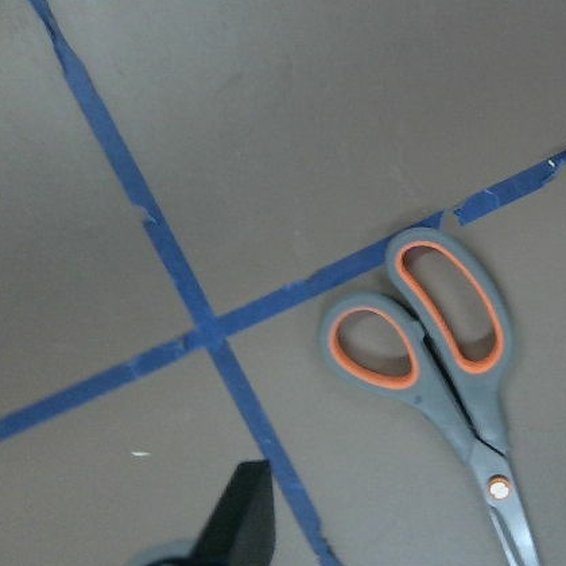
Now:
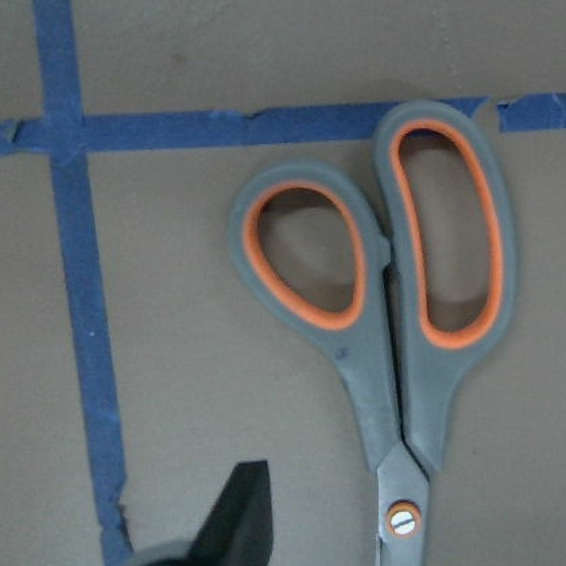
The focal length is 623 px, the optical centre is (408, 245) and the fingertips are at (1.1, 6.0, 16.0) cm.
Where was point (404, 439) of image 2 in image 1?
[478, 437]
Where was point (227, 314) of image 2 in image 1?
[340, 401]
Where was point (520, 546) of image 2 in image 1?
out of view
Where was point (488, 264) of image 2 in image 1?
[486, 311]
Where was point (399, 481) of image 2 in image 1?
[487, 465]
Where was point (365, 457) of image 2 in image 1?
[459, 457]
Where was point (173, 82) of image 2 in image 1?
[258, 279]
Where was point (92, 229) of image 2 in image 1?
[245, 380]
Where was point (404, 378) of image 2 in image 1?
[462, 399]
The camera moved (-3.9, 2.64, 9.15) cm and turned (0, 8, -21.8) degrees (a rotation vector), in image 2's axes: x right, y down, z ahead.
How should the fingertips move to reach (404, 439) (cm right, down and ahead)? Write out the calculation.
Same point in image 1: (478, 437)
Lens distortion: small
Corrected for the turn = (478, 437) rotated by (0, -8, 21.8) degrees = (316, 433)
Parallax in x = 316 - 404 = -88 px
Pixels from centre = 316 - 408 = -92 px
Depth = (focal length * move right - pixels from centre * move ahead) / parallax = (623 * (-3.9) - (-92) * 9.15) / (-88) = (-2429.7 - (-841.8)) / (-88) = -1587.9 / (-88) = 18.0 cm
Right of the camera = (x - centre x) * depth / focal length = (404 - 408) * 18.0 / 623 = -0.1 cm
Down from the camera = (y - centre y) * depth / focal length = (439 - 245) * 18.0 / 623 = 5.6 cm
From the fingertips = (right, down, depth) - fingertips = (-0.1, 5.6, 18.0) - (1.1, 6.0, 16.0) = (-1.2, -0.4, 2.0) cm
Is that point where the fingertips would close? no
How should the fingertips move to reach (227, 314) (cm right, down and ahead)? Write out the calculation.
Same point in image 1: (340, 401)
Lens distortion: small
Corrected for the turn = (340, 401) rotated by (0, -8, 21.8) degrees = (197, 352)
Parallax in y = 352 - 314 = 38 px
Pixels from centre = 352 - 245 = 107 px
Depth = (focal length * move down - pixels from centre * move ahead) / parallax = (623 * 2.64 - 107 * 9.15) / 38 = (1644.72 - 979.05) / 38 = 665.67 / 38 = 17.5 cm
Right of the camera = (x - centre x) * depth / focal length = (227 - 408) * 17.5 / 623 = -5.1 cm
Down from the camera = (y - centre y) * depth / focal length = (314 - 245) * 17.5 / 623 = 1.9 cm
From the fingertips = (right, down, depth) - fingertips = (-5.1, 1.9, 17.5) - (1.1, 6.0, 16.0) = (-6.2, -4.1, 1.5) cm
Is that point where the fingertips would close? no
